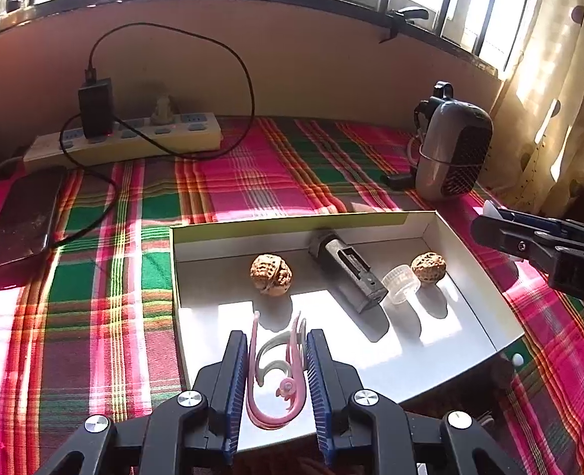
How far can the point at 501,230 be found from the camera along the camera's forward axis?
0.151 meters

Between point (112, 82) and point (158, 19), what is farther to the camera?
point (112, 82)

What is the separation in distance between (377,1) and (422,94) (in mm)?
213

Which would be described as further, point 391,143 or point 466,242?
point 391,143

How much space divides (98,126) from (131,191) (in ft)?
0.392

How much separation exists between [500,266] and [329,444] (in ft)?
1.127

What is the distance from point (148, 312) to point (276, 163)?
0.240 metres

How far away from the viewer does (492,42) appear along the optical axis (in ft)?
1.709

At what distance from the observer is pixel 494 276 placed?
0.947 ft

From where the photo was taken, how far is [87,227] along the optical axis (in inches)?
9.03

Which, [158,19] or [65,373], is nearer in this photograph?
[65,373]

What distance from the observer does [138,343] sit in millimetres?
169

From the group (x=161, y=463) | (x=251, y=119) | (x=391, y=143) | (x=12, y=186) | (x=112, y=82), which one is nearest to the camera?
(x=161, y=463)

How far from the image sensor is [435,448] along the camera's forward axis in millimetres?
57

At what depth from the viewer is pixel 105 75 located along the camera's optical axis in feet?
1.122

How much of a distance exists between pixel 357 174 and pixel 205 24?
30.4cm

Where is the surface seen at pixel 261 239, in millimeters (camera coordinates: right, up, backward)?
(-23, -2, -233)

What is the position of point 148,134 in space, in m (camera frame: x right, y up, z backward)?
(-0.170, 0.127, -0.329)

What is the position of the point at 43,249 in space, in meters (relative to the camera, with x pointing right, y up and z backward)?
(-0.196, -0.005, -0.188)

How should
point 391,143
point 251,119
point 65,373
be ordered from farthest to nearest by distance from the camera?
point 391,143, point 251,119, point 65,373

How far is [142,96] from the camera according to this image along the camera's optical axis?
38.8cm

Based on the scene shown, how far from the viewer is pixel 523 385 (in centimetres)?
18.9

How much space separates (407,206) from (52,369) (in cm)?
38.1
